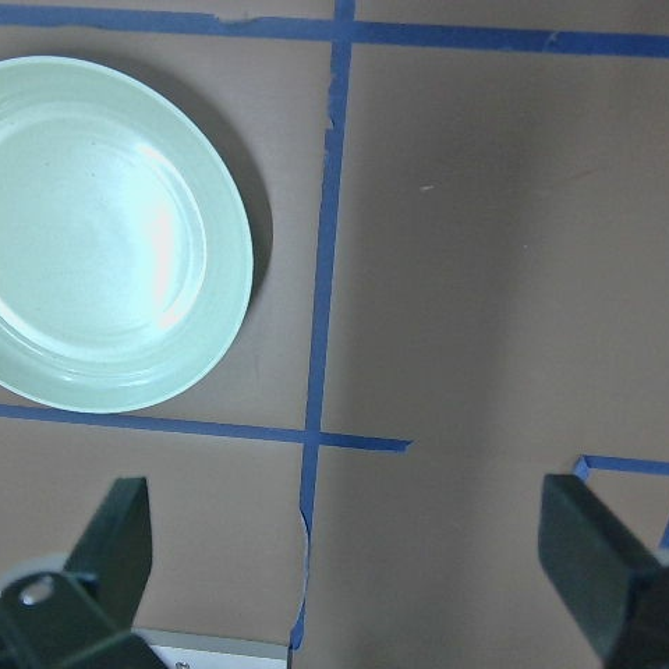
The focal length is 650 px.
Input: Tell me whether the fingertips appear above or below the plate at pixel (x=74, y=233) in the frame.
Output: below
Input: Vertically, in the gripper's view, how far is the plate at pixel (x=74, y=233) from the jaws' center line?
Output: 50 mm up
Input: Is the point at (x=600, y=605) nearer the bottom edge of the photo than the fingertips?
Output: yes
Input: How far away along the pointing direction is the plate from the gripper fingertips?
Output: 221 mm
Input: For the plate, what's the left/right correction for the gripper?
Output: 142 mm to the left
